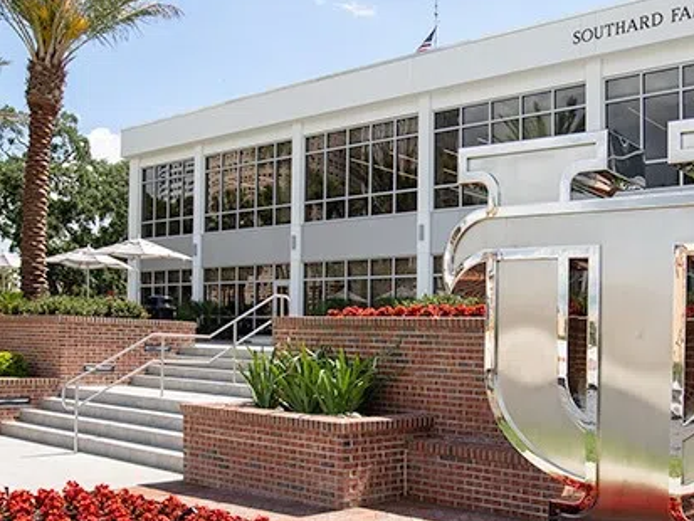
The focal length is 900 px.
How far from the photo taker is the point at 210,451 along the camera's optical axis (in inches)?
379

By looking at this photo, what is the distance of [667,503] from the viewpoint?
544 cm

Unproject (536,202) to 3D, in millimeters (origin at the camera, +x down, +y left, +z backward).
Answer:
(-411, -1346, -6294)

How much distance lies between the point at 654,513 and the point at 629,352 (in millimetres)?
1035

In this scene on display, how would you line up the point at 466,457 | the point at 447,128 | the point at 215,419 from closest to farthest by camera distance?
the point at 466,457 → the point at 215,419 → the point at 447,128

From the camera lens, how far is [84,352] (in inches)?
644

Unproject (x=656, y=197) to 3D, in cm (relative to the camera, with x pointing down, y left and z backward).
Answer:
(-40, -196, -557)

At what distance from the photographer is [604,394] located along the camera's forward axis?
18.7 ft

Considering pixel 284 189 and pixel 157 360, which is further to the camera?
pixel 284 189

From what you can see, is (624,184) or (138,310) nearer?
(624,184)

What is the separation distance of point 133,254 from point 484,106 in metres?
9.86

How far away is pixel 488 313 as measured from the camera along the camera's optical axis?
6.40 m

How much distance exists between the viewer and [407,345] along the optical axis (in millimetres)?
9198

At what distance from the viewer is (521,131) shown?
22843 mm

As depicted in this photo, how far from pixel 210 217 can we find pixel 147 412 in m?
19.4

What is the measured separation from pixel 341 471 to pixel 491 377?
2.41m

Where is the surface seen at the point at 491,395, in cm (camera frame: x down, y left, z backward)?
(95, -101, -622)

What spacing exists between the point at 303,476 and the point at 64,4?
41.1 ft

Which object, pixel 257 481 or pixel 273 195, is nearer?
pixel 257 481

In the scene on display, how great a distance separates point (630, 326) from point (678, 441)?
77 cm

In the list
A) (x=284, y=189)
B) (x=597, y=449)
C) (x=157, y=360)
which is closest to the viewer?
(x=597, y=449)

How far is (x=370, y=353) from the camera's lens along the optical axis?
31.5 ft

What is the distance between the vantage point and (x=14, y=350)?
1695 cm
